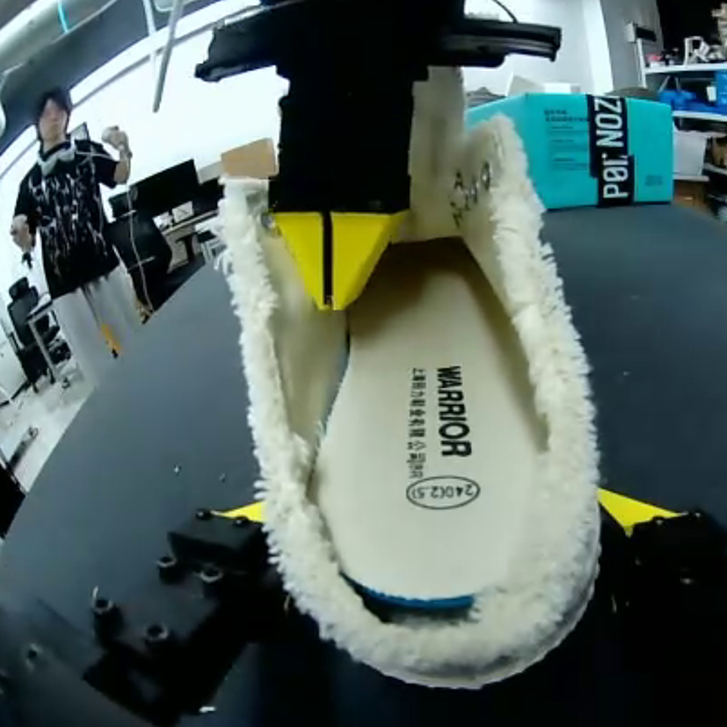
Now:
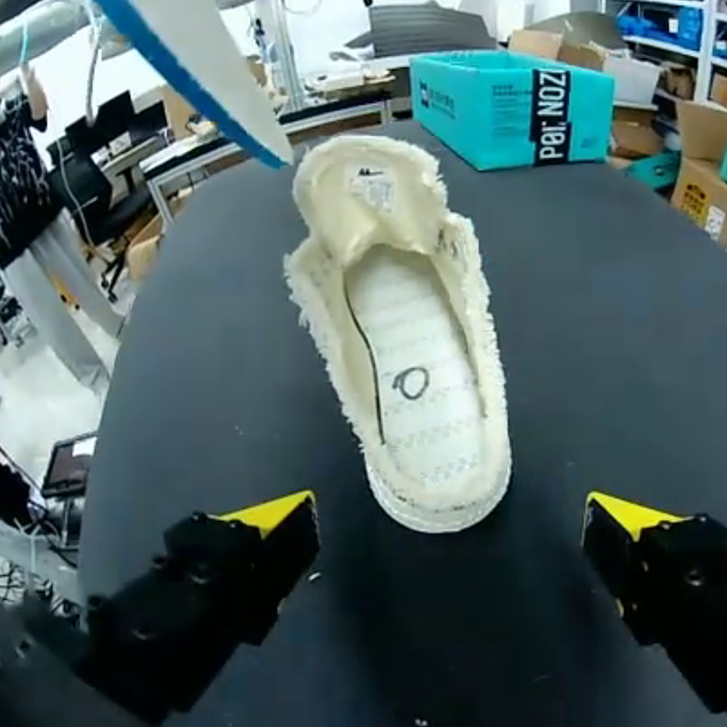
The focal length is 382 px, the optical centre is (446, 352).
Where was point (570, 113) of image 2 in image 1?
[630, 144]
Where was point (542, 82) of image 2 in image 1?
[598, 108]
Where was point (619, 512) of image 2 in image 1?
on the gripper
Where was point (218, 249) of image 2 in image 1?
hidden
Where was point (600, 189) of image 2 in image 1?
[672, 223]
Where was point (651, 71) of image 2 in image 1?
[698, 138]
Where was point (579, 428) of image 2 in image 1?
[716, 494]
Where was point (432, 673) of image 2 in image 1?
out of view
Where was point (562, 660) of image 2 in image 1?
out of view
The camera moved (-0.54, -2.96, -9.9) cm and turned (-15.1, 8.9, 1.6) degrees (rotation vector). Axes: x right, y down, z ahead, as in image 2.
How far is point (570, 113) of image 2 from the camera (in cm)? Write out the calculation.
Match in image 1: (630, 144)
Lens distortion: too large to triangulate
Depth by eye ≈ 43.4 cm
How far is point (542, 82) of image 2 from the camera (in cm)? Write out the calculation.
Match in image 1: (598, 108)
Lens distortion: too large to triangulate
Depth by eye ≈ 39.0 cm
